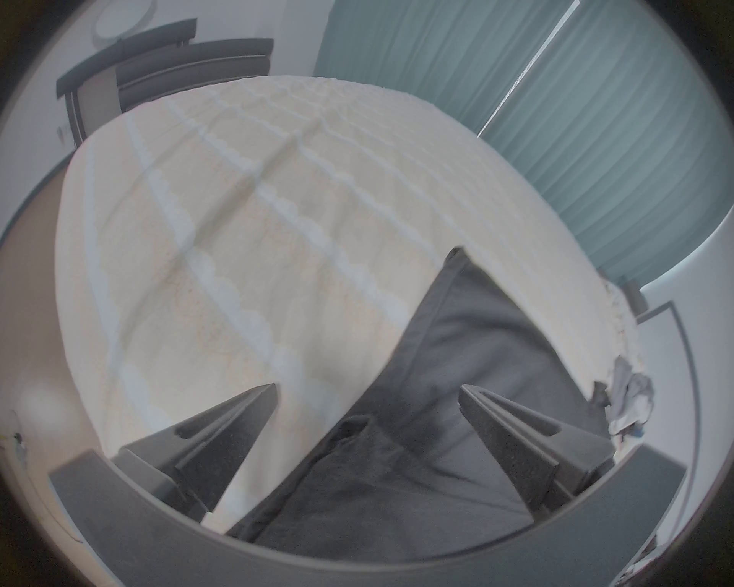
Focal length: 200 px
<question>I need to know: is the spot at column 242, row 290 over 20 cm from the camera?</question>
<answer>No.</answer>
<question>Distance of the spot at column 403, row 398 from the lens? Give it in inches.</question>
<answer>Looking through the camera, the spot at column 403, row 398 is about 4.4 in away.</answer>
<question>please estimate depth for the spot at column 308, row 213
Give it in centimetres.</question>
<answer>The z-distance from the camera to the spot at column 308, row 213 is 15.2 cm.</answer>
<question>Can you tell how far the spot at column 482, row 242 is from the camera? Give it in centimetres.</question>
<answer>From where the picture was taken, the spot at column 482, row 242 is about 23.1 cm away.</answer>
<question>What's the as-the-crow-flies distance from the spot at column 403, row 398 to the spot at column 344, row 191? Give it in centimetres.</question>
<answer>Measured point to point, the spot at column 403, row 398 and the spot at column 344, row 191 are 18.0 cm apart.</answer>
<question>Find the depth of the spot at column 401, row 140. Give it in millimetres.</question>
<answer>The camera is separated from the spot at column 401, row 140 by 296 mm.</answer>
